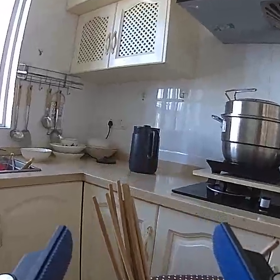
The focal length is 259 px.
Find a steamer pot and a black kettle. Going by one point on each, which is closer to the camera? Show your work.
Steamer pot: pixel (257, 133), depth ≈ 83.5 cm
Black kettle: pixel (145, 149), depth ≈ 120.8 cm
Comparison: 83.5 < 120.8
Answer: steamer pot
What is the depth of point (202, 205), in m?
0.767
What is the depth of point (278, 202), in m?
0.764
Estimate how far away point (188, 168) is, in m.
1.395
